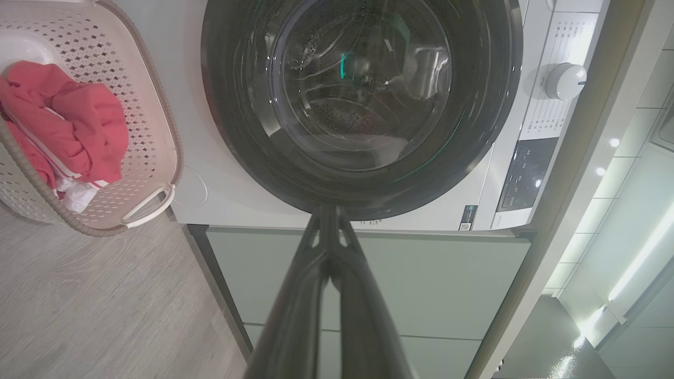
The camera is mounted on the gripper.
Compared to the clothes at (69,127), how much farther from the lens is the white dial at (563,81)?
~2.7 in.
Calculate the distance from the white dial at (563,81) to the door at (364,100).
~12.7 in.
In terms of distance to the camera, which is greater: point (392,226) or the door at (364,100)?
Point (392,226).
